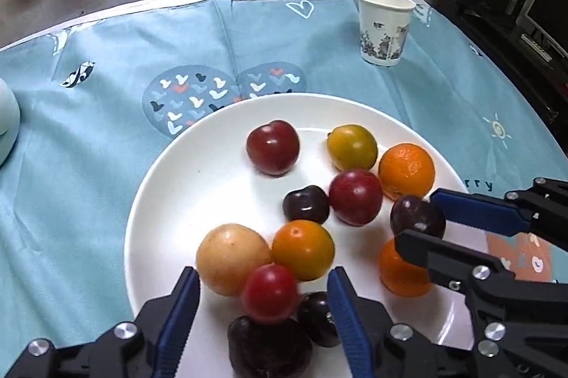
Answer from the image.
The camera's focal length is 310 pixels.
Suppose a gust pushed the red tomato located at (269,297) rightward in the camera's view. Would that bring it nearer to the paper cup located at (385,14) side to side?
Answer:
yes
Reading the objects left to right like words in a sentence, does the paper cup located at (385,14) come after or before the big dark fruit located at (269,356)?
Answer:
after
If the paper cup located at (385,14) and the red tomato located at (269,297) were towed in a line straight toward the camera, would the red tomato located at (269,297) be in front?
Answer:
yes
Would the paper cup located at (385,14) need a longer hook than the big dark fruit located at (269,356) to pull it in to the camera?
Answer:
yes
